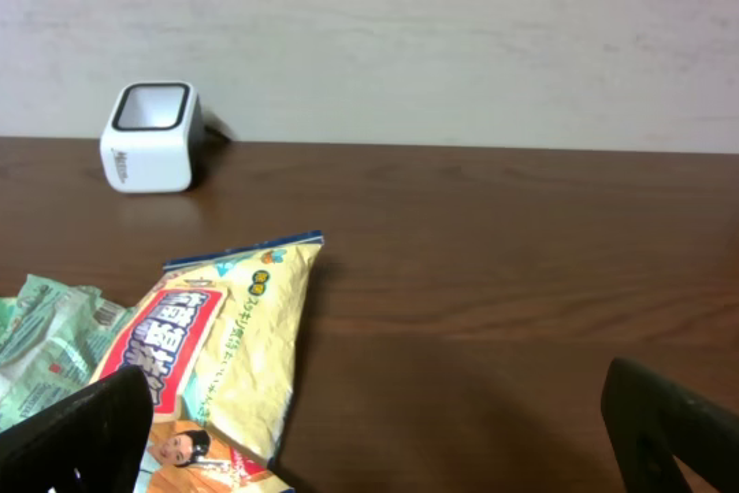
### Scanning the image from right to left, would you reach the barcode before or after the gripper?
After.

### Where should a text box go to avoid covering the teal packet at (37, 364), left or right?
Right.

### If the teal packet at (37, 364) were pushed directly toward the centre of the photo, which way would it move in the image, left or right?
Right.

